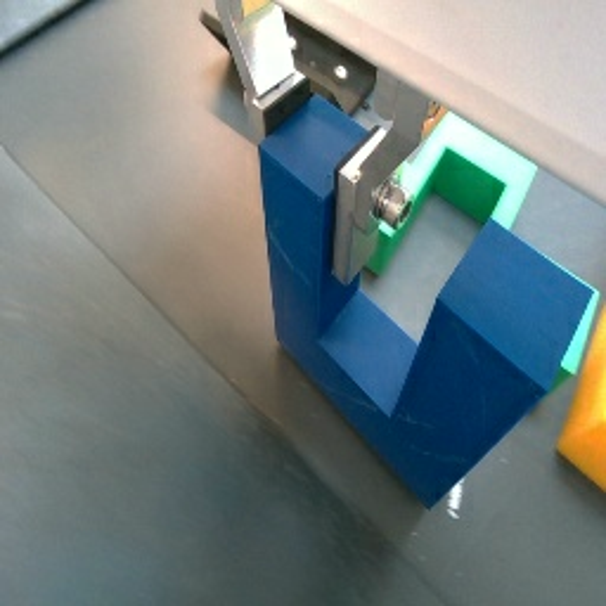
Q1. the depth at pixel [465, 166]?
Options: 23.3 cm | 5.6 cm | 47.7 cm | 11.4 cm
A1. 23.3 cm

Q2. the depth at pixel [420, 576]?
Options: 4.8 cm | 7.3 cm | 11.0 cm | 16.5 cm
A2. 16.5 cm

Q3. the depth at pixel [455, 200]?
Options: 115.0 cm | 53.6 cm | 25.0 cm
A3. 25.0 cm

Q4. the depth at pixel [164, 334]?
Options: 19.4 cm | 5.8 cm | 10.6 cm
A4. 19.4 cm

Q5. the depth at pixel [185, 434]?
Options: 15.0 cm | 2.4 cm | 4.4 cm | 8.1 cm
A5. 15.0 cm

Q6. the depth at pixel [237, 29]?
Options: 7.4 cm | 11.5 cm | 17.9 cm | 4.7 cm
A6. 11.5 cm

